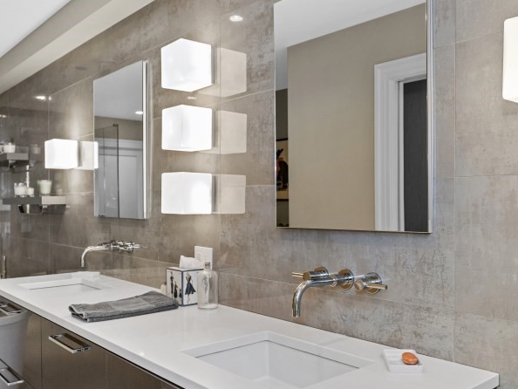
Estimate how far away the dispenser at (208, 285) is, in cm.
203.3
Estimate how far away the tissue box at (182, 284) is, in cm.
217.7
